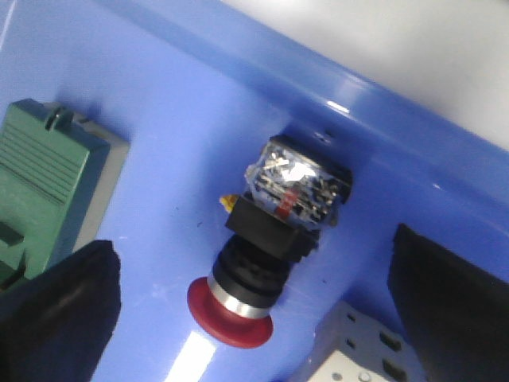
1. The blue plastic tray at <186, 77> closer than 68 millimeters to the fingertips? (yes/no)
no
2. Say the depth of the green block at <52, 161>. A rough figure will do.
about 147 millimeters
3. Tell me the sideways distance I'd have to cover to line up with the green block at <52, 161>. A rough figure will do.
left: 74 millimeters
